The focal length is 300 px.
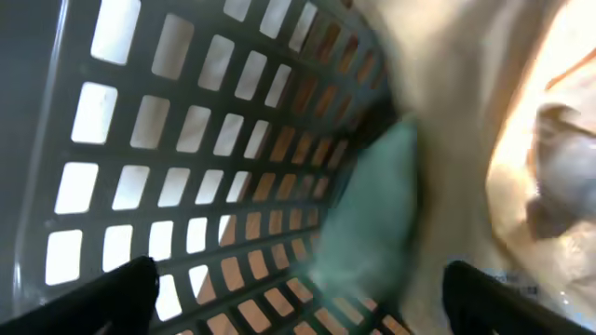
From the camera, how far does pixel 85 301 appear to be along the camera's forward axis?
0.216 feet

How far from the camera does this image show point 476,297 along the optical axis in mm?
76

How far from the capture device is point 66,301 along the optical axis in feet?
0.212

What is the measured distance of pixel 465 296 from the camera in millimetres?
82

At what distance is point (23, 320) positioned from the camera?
57 millimetres

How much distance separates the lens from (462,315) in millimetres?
84

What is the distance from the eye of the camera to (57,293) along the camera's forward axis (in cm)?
13.5

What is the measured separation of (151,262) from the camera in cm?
9.4
